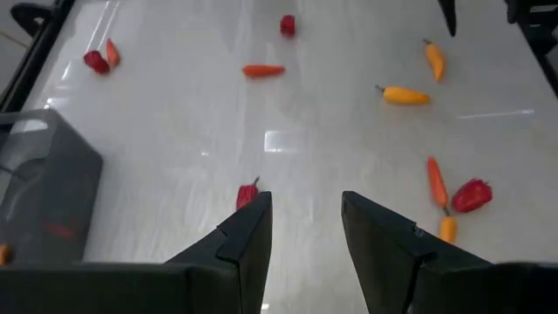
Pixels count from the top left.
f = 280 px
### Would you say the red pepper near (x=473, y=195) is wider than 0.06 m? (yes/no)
No

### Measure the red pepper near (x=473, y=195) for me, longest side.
Roughly 0.038 m

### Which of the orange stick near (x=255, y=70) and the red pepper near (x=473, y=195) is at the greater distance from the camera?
The orange stick

